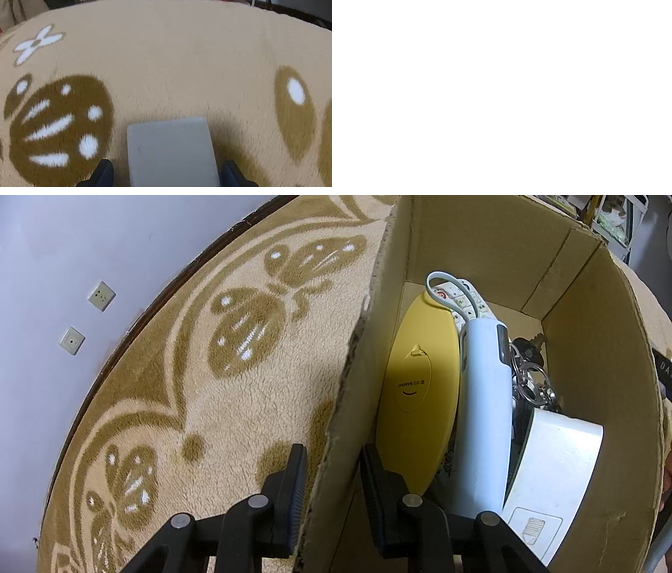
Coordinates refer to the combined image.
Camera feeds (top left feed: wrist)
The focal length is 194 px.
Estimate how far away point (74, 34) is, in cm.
22.5
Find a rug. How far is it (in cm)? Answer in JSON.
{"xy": [168, 55], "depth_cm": 18.6}
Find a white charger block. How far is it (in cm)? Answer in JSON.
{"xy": [172, 171], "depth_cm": 10.0}
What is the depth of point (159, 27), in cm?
21.6
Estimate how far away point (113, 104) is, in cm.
15.6
